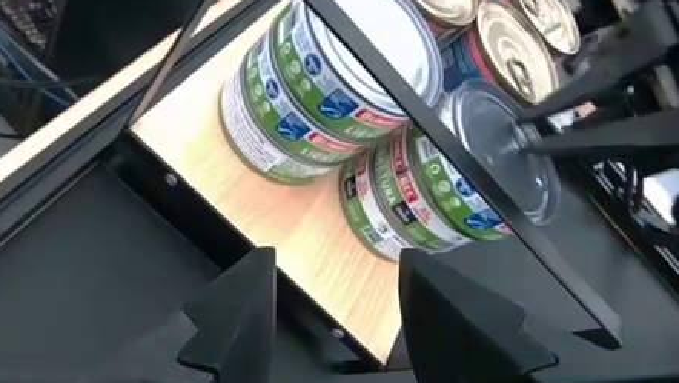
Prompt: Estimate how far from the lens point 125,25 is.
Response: 833 millimetres

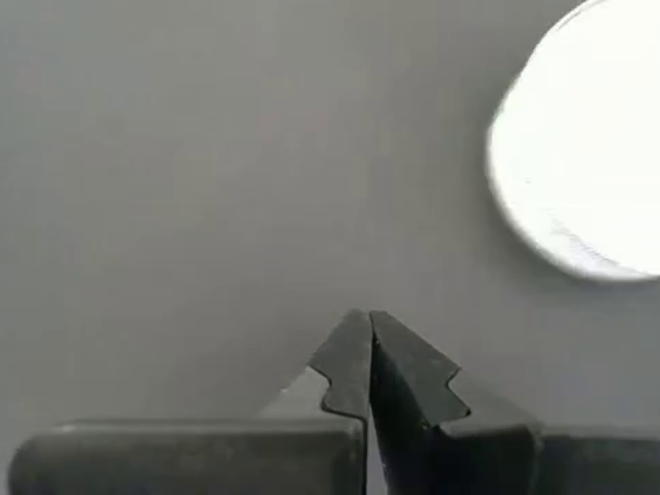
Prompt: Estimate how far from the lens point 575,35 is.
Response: 131 millimetres

